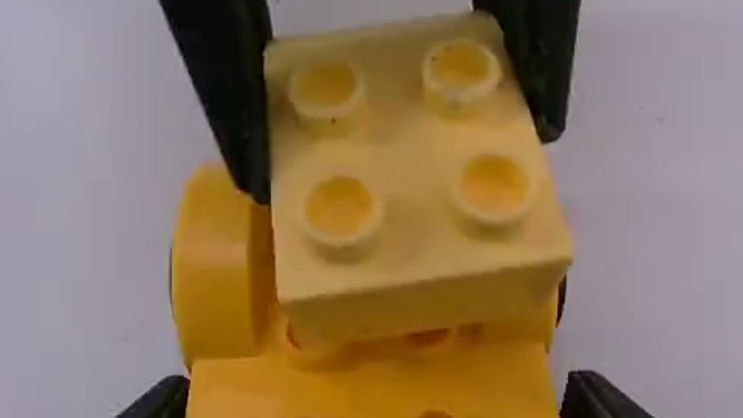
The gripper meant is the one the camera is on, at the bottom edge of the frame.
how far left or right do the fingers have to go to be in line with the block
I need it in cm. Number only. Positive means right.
0.3
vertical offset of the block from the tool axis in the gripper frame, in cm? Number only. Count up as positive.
4.3
